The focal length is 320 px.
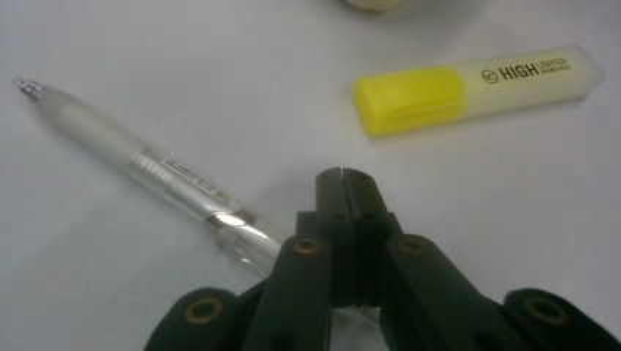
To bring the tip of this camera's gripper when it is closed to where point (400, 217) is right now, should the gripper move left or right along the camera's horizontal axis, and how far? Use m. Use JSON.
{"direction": "right", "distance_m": 0.022}

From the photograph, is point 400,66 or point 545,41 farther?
point 545,41

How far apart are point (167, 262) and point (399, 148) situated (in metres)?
0.093

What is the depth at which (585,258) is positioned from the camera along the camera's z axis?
0.392ft

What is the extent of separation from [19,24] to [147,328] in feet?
0.420

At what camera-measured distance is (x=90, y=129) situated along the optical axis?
0.346 feet

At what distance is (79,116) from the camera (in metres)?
0.106

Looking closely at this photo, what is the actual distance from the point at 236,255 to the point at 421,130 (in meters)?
0.088

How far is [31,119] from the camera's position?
10.9 centimetres

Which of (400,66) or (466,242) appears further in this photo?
(400,66)

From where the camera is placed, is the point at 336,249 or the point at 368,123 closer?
the point at 336,249

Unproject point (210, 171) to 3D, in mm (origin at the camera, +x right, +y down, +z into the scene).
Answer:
(-35, -1, 111)

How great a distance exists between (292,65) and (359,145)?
4.6cm

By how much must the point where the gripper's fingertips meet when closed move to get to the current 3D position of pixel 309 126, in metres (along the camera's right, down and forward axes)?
(-0.010, -0.026, 0.012)

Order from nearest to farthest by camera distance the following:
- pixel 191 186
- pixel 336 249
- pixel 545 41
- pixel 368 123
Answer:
pixel 336 249 → pixel 191 186 → pixel 368 123 → pixel 545 41

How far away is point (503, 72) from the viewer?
0.440 ft

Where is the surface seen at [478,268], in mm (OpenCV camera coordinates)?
(60, 33, 111)

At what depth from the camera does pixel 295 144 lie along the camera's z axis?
0.120 metres

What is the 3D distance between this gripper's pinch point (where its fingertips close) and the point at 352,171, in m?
0.020

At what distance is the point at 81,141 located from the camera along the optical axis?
10.6cm

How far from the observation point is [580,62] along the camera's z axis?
0.143 meters

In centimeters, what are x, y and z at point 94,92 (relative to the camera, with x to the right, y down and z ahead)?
(-8.0, -3.0, 11.7)

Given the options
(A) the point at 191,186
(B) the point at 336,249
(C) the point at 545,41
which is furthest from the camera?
(C) the point at 545,41

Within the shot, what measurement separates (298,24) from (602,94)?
0.157 metres

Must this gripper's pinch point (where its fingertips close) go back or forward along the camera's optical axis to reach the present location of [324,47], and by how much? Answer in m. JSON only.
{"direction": "forward", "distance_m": 0.031}

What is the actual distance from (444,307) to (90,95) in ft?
0.432

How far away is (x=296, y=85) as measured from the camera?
0.132m
